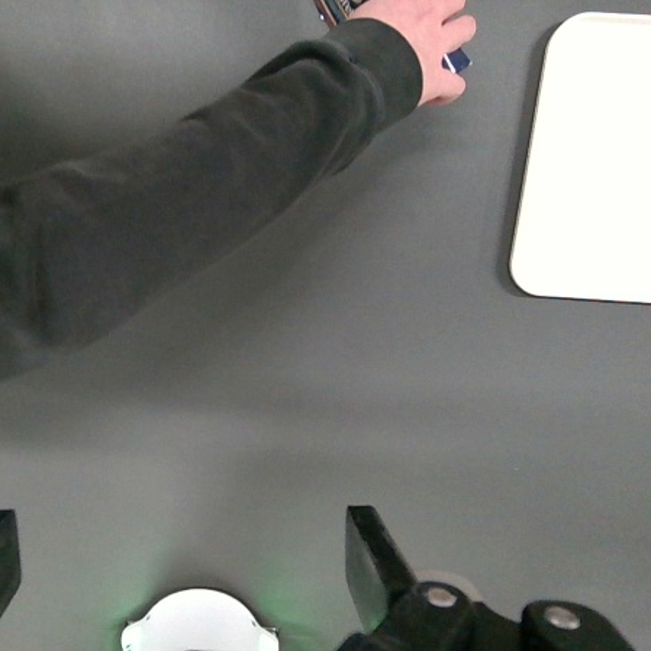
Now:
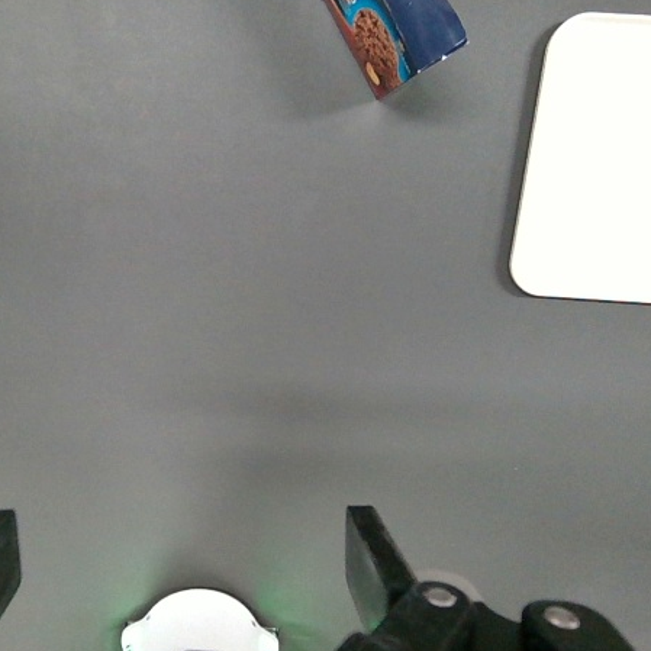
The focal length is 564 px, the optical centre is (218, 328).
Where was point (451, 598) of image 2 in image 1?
on the gripper
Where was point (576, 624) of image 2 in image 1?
on the gripper
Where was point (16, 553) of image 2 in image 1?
on the gripper
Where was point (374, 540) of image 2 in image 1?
on the gripper
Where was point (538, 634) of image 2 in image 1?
on the gripper
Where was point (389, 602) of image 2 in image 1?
on the gripper
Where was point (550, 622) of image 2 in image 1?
on the gripper
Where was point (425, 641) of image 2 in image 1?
on the gripper
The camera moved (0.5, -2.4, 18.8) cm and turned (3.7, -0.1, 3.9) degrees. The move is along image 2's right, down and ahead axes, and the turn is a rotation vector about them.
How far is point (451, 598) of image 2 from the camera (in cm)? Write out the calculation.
Match in image 1: it moves with the camera, so can't triangulate
Depth ≈ 10.2 cm
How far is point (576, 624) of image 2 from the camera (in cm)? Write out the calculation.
Match in image 1: it moves with the camera, so can't triangulate
Depth ≈ 9.3 cm
